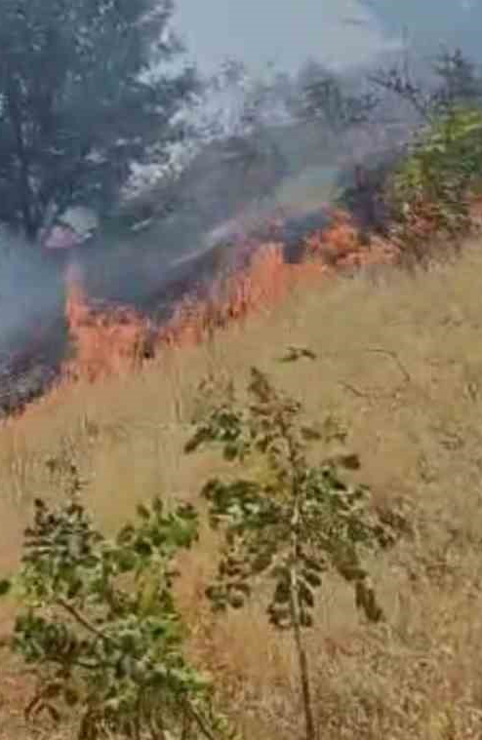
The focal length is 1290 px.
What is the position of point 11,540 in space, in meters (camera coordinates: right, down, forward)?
(-0.99, 0.73, 5.56)

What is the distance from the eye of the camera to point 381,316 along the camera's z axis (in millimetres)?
7952

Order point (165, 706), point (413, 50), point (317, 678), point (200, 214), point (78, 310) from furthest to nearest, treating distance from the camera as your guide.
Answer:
1. point (413, 50)
2. point (200, 214)
3. point (78, 310)
4. point (317, 678)
5. point (165, 706)

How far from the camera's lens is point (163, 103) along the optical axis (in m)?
25.3

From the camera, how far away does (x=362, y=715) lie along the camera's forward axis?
323cm

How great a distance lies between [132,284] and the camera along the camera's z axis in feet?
67.7

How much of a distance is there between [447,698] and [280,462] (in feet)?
2.71

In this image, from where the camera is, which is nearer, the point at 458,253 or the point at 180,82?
the point at 458,253

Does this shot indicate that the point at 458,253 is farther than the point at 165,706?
Yes

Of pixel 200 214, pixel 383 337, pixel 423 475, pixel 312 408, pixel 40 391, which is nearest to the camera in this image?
pixel 423 475

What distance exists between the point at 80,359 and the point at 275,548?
41.9ft

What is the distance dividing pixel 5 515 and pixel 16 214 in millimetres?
18461

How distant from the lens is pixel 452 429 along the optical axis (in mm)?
5307

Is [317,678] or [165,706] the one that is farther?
[317,678]

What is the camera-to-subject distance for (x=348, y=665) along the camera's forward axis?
3.50 metres

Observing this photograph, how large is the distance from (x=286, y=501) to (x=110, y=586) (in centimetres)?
40

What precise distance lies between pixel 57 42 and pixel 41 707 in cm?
2251

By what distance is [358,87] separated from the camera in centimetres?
2949

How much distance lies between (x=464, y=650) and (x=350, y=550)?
3.12 ft

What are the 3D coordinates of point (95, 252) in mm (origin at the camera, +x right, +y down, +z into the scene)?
(-2621, -2122, 22971)

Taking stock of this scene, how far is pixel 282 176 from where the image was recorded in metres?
23.7

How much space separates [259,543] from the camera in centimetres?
264

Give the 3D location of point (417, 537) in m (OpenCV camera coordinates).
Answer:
(0.58, 0.55, 4.35)
